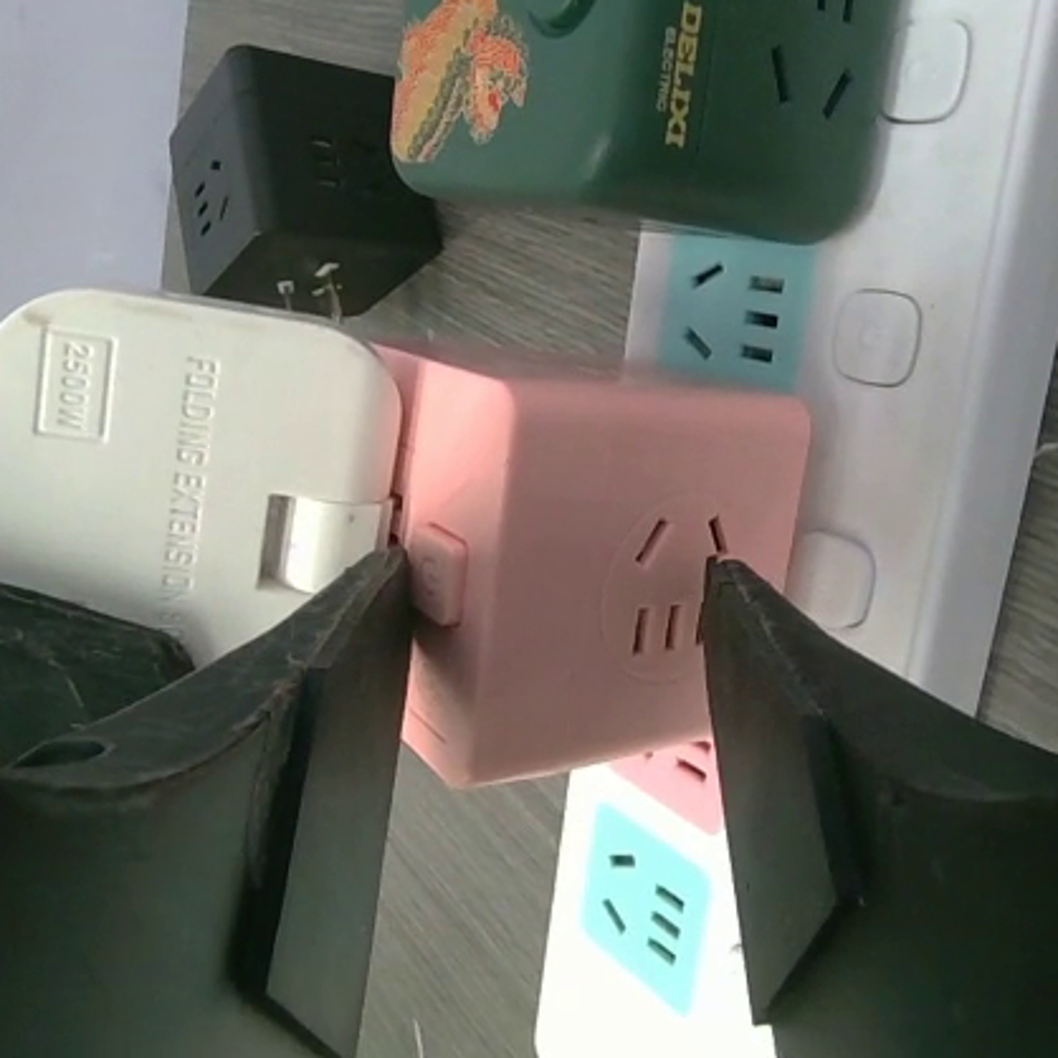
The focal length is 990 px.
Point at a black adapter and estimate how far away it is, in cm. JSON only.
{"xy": [302, 218], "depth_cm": 27.1}
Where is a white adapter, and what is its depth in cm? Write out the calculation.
Pixel: (183, 456)
Opposite edges: (158, 628), (202, 301)
Apparent size = √((202 − 158)² + (628 − 301)²) = 330 px
Physical size ≈ 4.8 cm
Depth = focal length × physical size / apparent size = 990 × 4.8 / 330 = 14.4 cm
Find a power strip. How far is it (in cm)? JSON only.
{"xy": [914, 330], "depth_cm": 15.9}
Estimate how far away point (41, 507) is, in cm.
14.1
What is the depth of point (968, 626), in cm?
17.5
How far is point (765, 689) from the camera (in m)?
0.100
